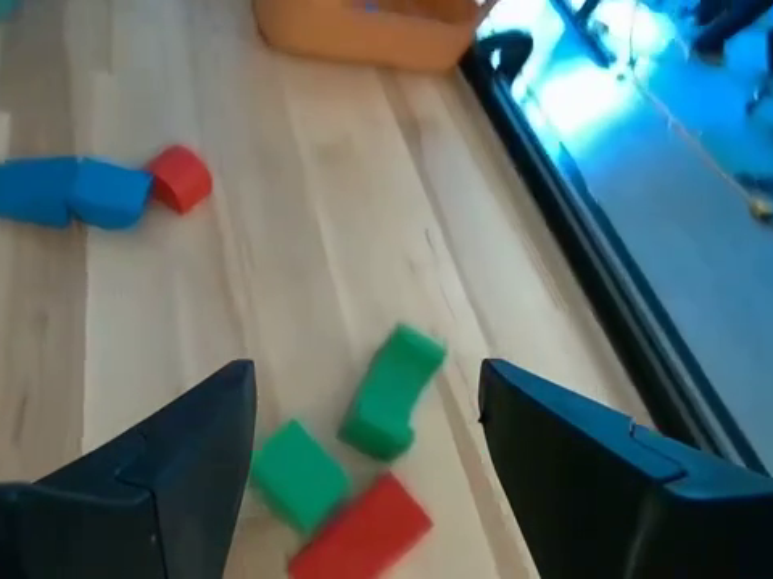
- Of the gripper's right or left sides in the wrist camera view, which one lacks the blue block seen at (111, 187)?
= right
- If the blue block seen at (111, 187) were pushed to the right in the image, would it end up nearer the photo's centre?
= yes
